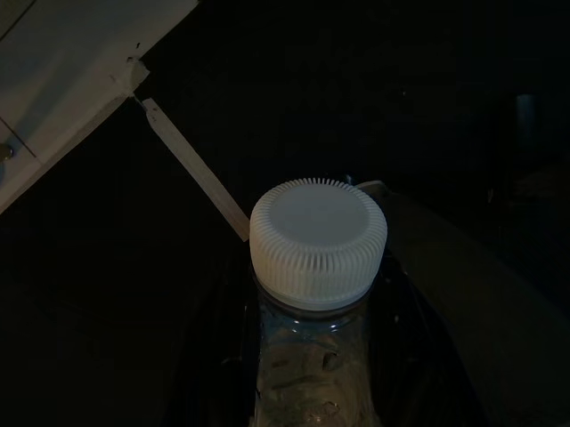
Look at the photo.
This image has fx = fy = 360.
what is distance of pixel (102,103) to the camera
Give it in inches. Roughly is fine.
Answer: roughly 21 inches
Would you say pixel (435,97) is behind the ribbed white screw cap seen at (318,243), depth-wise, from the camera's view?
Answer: yes
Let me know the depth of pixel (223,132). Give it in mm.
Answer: roughly 582 millimetres
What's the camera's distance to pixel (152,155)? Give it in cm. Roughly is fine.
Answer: roughly 57 centimetres
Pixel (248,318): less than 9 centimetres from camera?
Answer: yes
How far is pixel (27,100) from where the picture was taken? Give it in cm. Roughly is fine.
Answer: roughly 54 centimetres
